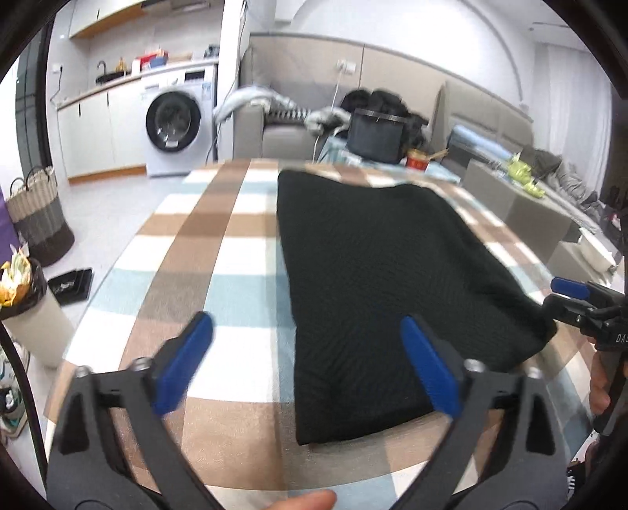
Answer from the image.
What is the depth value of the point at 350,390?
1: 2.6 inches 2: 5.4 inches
2
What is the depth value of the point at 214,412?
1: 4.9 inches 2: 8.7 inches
1
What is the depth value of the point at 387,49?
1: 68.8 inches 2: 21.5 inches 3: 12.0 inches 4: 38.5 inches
1
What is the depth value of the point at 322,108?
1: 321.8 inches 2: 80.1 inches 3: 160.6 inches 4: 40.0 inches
2
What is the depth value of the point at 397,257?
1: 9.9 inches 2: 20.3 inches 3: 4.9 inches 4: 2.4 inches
1
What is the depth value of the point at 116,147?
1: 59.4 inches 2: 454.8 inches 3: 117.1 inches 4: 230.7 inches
1
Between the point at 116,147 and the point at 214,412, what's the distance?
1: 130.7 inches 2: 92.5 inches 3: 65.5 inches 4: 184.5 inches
2
